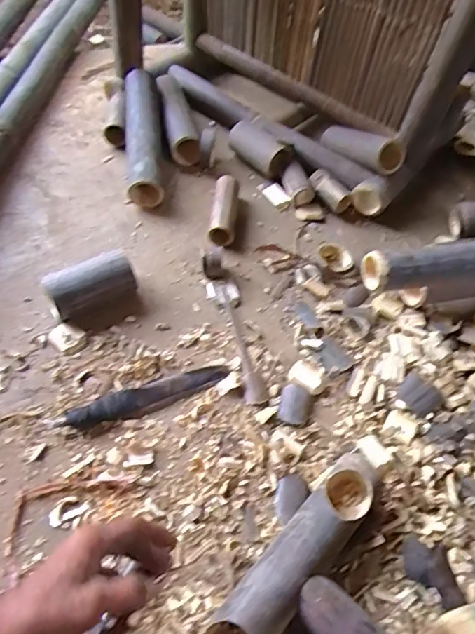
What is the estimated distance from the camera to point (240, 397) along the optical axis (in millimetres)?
752

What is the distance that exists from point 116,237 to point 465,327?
666mm

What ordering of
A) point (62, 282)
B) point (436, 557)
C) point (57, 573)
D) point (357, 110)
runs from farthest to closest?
point (357, 110)
point (62, 282)
point (436, 557)
point (57, 573)

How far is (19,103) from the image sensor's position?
3.387ft

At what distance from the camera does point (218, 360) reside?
785 millimetres

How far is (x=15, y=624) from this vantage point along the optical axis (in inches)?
13.32

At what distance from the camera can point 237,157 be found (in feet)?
3.533

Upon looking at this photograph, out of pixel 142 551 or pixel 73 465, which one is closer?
pixel 142 551

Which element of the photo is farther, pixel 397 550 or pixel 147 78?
pixel 147 78

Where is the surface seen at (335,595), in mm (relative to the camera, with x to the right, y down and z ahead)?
(116, 330, 560)

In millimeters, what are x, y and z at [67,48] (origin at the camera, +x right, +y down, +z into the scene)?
(-428, -678, 1203)

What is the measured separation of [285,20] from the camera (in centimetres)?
101.3

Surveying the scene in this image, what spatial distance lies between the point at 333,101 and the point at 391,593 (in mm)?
948

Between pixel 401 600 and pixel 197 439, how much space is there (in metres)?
0.343

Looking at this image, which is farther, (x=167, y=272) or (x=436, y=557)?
(x=167, y=272)

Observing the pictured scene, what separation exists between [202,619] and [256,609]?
8.3 centimetres

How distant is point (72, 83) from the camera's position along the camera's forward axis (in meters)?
1.162

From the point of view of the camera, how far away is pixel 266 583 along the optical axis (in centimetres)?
55.1

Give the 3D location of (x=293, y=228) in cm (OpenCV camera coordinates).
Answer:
(11.5, -18.0, 97.1)

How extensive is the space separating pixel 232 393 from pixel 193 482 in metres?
0.148

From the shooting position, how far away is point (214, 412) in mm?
734

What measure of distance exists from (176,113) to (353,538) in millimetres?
877

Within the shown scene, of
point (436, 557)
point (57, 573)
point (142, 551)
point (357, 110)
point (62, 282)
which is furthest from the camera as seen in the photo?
point (357, 110)
